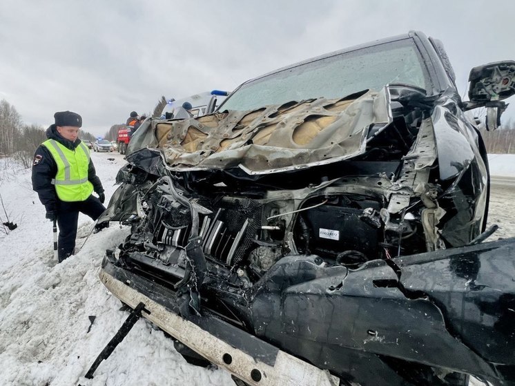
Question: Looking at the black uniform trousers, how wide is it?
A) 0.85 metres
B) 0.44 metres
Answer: B) 0.44 metres

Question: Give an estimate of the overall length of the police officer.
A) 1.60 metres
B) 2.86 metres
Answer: A) 1.60 metres

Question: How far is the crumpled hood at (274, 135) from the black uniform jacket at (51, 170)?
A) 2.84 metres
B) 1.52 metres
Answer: A) 2.84 metres

